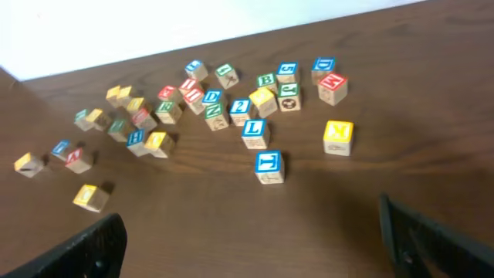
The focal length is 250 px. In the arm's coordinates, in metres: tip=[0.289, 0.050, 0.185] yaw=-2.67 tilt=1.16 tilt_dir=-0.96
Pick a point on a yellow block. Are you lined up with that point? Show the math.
Yellow block: at (338, 131)
Spot straight below the gripper: below the picture
Error right in the picture ≈ 0.068 m
Error up in the picture ≈ 0.167 m
Picture right, in the arm's axes = (cos(yaw), sin(yaw)) = (cos(-2.67), sin(-2.67)) = (-0.891, -0.454)
Picture up, in the arm's axes = (-sin(yaw), cos(yaw)) = (0.454, -0.891)
Move = error right × picture right + error up × picture up = 0.068 × (-0.891, -0.454) + 0.167 × (0.454, -0.891) = (0.015, -0.180) m
Target = tip + move = (0.289, 0.050) + (0.015, -0.180) = (0.304, -0.130) m
Length of the move = √(0.015² + (-0.180)²) = 0.181 m
Lined up (within 0.02 m)? 0.181 ≥ 0.02, so no
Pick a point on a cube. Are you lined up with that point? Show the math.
Cube: at (256, 133)
Spot straight below the gripper: below the picture
Error right in the picture ≈ -0.033 m
Error up in the picture ≈ 0.190 m
Picture right, in the arm's axes = (cos(yaw), sin(yaw)) = (cos(-2.67), sin(-2.67)) = (-0.891, -0.454)
Picture up, in the arm's axes = (-sin(yaw), cos(yaw)) = (0.454, -0.891)
Move = error right × picture right + error up × picture up = -0.033 × (-0.891, -0.454) + 0.190 × (0.454, -0.891) = (0.116, -0.154) m
Target = tip + move = (0.289, 0.050) + (0.116, -0.154) = (0.405, -0.104) m
Length of the move = √(0.116² + (-0.154)²) = 0.193 m
Lined up (within 0.02 m)? 0.193 ≥ 0.02, so no
